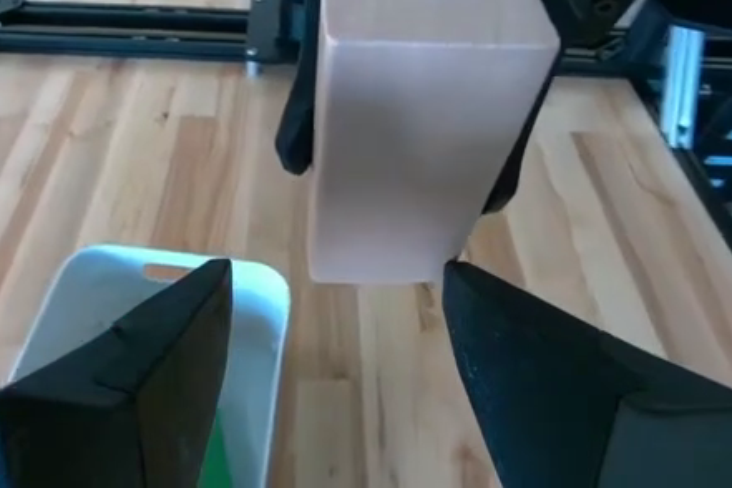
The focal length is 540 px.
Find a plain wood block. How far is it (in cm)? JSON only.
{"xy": [437, 53], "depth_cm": 9.1}
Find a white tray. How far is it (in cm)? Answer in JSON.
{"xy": [102, 286], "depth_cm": 35.2}
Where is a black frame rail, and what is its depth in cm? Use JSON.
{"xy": [2, 24], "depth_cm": 59.8}
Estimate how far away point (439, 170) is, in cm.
10.9
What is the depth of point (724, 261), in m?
0.437
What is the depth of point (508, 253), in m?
0.438
